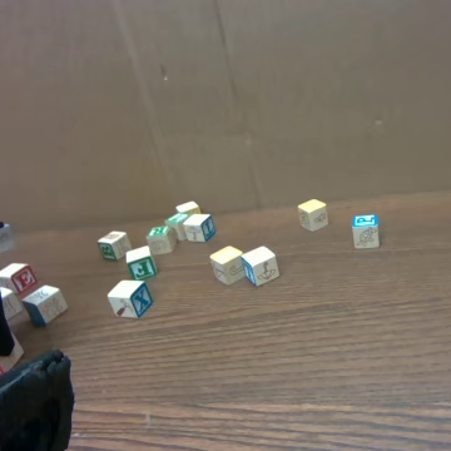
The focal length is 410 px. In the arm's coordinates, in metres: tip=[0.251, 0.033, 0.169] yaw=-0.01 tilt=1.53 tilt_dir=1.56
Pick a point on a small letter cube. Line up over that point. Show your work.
Small letter cube: pixel (226, 261)
Where the gripper would land: below the image
Gap right in the image: about -0.096 m
Gap up in the image: about 0.326 m
Image right, in the arm's axes = (cos(yaw), sin(yaw)) = (cos(-0.01), sin(-0.01)) = (1.000, -0.010)
Image up, in the arm's axes = (-sin(yaw), cos(yaw)) = (0.010, 1.000)
Move = gap right * image right + gap up * image up = -0.096 * (1.000, -0.010) + 0.326 * (0.010, 1.000) = (-0.093, 0.327) m
Goal = tip + move = (0.251, 0.033) + (-0.093, 0.327) = (0.158, 0.360) m
Length of the move = sqrt((-0.093)^2 + 0.327^2) = 0.340 m
Lined up to begin with (within 0.02 m)? 0.340 >= 0.02, so no
